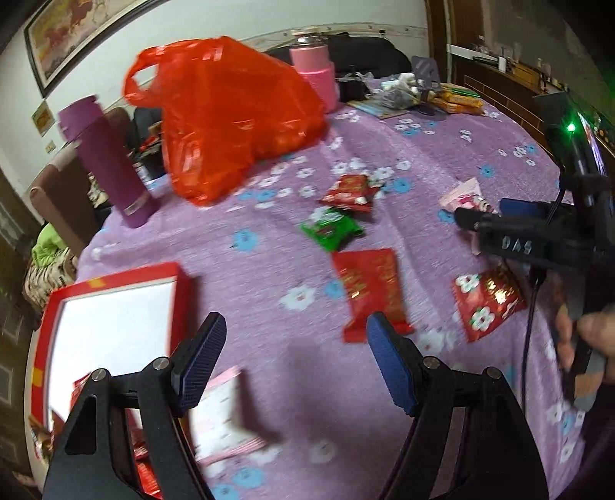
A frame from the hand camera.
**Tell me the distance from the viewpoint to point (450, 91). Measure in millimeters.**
328

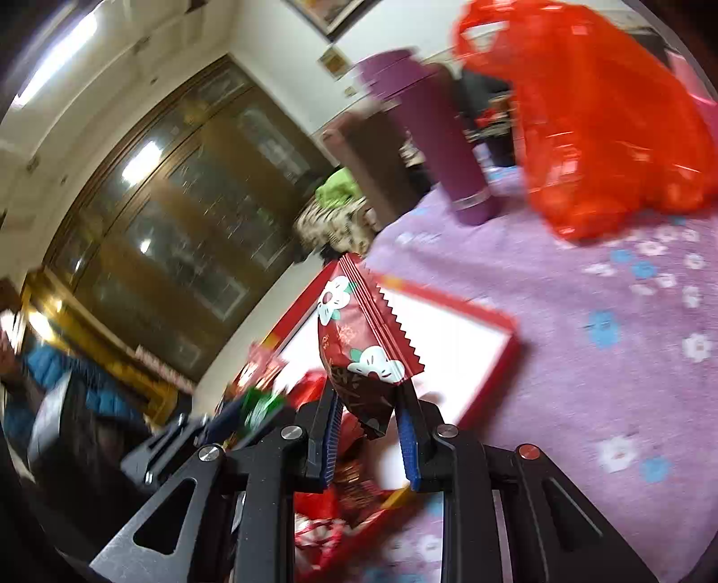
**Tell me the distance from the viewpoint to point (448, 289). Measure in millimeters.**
247

